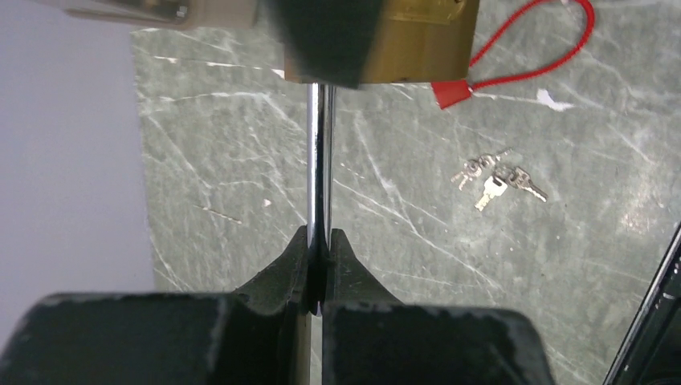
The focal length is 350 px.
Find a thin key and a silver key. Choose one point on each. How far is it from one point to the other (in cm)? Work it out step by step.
Thin key: pixel (519, 180), depth ≈ 34.1 cm
Silver key: pixel (495, 184), depth ≈ 35.1 cm
Offset across the image ≈ 2.0 cm
Depth offset = 35.1 - 34.1 = 1.0 cm
Total distance = √(offset across the image² + depth offset²) = √(2.0² + 1.0²) = 2.2 cm
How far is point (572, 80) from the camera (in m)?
0.301
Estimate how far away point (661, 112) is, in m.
0.281
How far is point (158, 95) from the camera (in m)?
0.539
